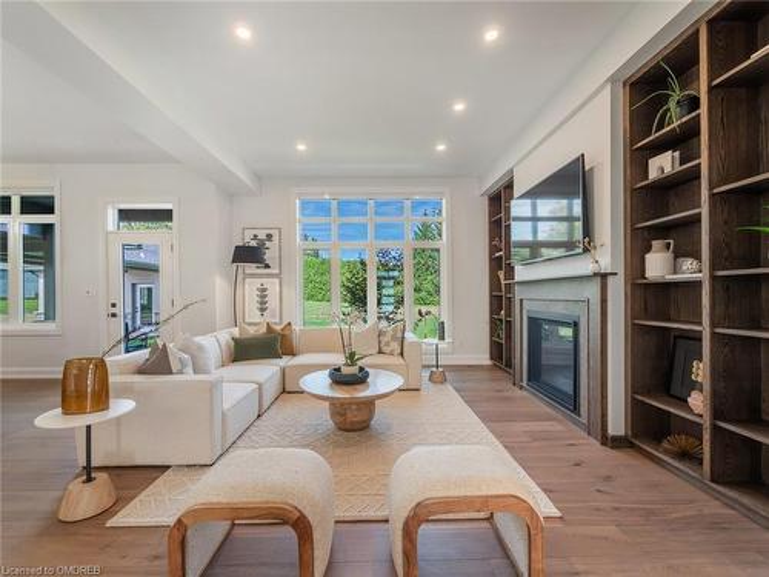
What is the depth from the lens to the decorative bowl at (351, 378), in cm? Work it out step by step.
Opposite edges: (328, 376), (369, 376)
Actual size parallel to the image plane ≈ 34.8 cm
Size in the image = 369 - 328 = 41 px
Focal length ≈ 370 px
Distance = focal length · actual size / size in the image = 370 · 34.8 / 41 = 314.0 cm
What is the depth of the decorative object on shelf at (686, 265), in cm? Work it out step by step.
Opposite edges: (674, 265), (701, 265)
Actual size parallel to the image plane ≈ 17.3 cm
Size in the image = 701 - 674 = 27 px
Distance = focal length · actual size / size in the image = 370 · 17.3 / 27 = 237.1 cm
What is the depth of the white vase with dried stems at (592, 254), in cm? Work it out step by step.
Opposite edges: (587, 236), (595, 273)
Actual size parallel to the image plane ≈ 31.2 cm
Size in the image = √((595 - 587)² + (273 - 236)²) = 38 px
Distance = focal length · actual size / size in the image = 370 · 31.2 / 38 = 303.8 cm
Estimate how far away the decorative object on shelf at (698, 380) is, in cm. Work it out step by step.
Opposite edges: (696, 360), (696, 414)
Actual size parallel to the image plane ≈ 34.5 cm
Size in the image = 414 - 360 = 54 px
Distance = focal length · actual size / size in the image = 370 · 34.5 / 54 = 236.4 cm
